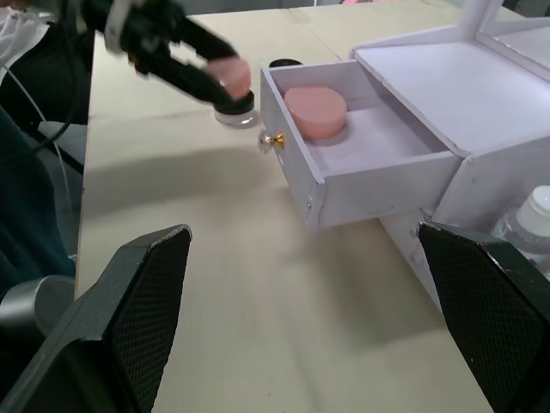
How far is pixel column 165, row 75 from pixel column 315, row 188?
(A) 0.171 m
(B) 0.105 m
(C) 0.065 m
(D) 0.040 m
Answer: A
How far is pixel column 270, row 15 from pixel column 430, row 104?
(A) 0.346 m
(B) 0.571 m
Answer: B
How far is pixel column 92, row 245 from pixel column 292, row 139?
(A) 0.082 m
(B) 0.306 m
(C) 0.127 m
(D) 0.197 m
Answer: D
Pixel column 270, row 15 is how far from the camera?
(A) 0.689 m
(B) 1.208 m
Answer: A
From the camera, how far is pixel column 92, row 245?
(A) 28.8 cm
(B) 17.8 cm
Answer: A
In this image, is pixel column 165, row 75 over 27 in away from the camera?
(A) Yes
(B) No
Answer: B
